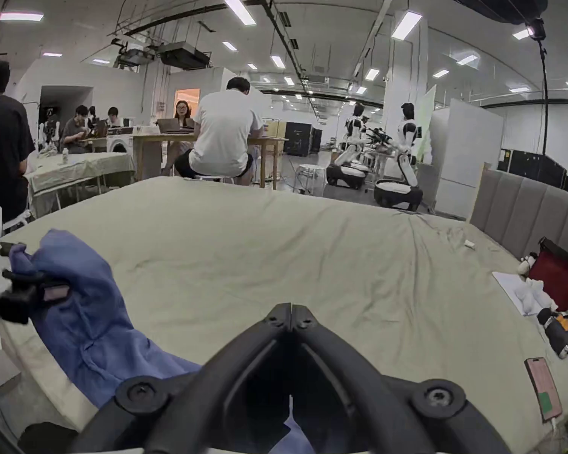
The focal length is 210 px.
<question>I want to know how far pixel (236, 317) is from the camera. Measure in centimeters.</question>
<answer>34.4 centimeters</answer>
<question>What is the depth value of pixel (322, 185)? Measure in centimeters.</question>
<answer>388.2 centimeters</answer>
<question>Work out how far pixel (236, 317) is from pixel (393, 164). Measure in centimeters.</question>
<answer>381.2 centimeters</answer>
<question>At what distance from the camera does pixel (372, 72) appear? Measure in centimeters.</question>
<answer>529.2 centimeters</answer>
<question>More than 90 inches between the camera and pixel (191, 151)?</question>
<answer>No</answer>
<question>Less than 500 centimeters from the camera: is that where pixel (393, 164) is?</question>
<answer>Yes</answer>
